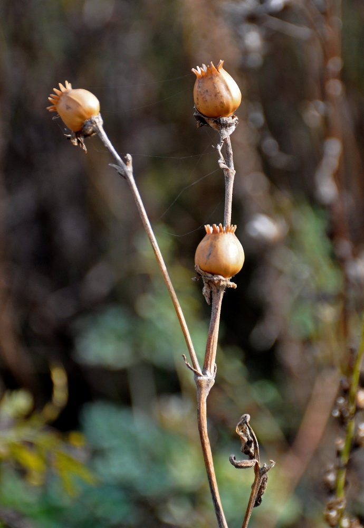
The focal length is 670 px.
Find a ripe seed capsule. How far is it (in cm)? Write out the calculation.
Pixel: (215, 91)
Edges: (203, 64), (227, 116)
Apparent span = sqrt((227 - 203)**2 + (116 - 64)**2) = 57 px
Real span ~ 1.4 cm
Depth = focal length * real span / apparent span = 670 * 1.4 / 57 = 16.5 cm
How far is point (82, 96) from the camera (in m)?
0.163
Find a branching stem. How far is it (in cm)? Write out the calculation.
Pixel: (149, 230)
Edges: (98, 114), (200, 371)
Apparent span = sqrt((200 - 98)**2 + (371 - 114)**2) = 277 px
Real span ~ 6.3 cm
Depth = focal length * real span / apparent span = 670 * 6.3 / 277 = 15.2 cm
